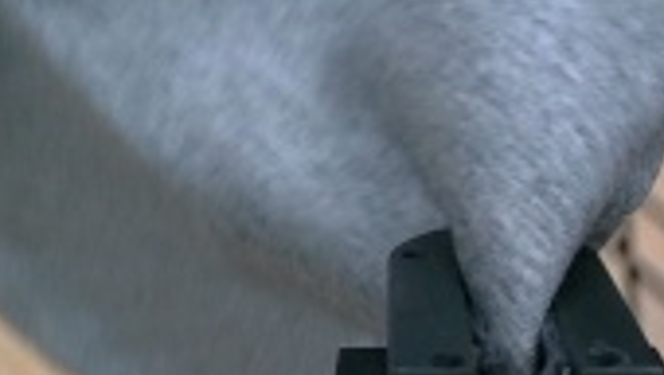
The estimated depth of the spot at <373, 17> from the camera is 4.5 inches.
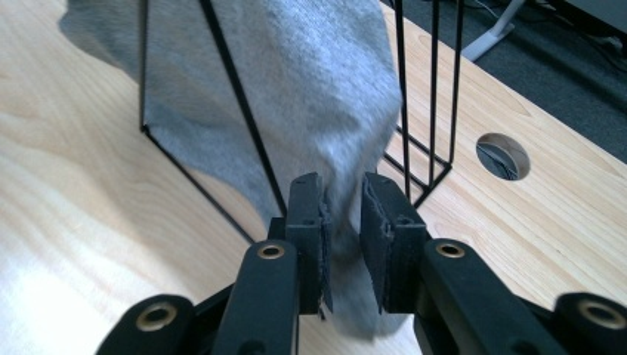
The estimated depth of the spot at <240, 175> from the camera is 9.1 inches.
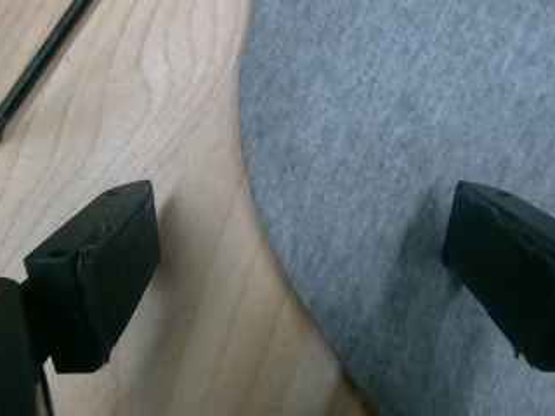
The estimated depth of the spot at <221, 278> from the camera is 4.0 inches.
